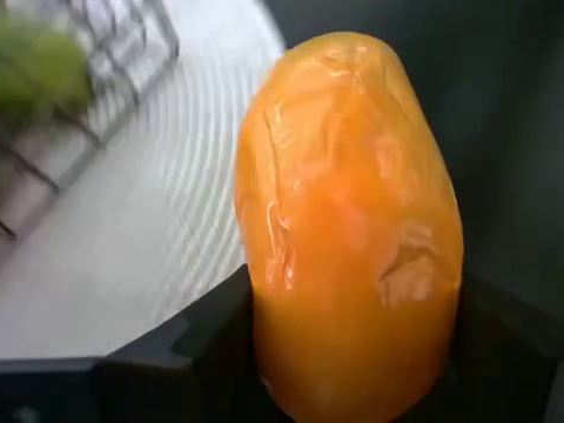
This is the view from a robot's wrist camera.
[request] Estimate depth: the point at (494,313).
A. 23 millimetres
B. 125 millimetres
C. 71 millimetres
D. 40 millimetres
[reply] C
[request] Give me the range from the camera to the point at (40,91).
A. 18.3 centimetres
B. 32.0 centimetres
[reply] A
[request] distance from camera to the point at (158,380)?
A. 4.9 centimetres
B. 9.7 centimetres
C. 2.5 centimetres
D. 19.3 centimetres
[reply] A
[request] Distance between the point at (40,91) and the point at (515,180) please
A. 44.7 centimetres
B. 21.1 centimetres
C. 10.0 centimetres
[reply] B
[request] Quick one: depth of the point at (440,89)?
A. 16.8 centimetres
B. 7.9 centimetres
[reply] A
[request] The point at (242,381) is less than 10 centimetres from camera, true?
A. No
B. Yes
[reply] B
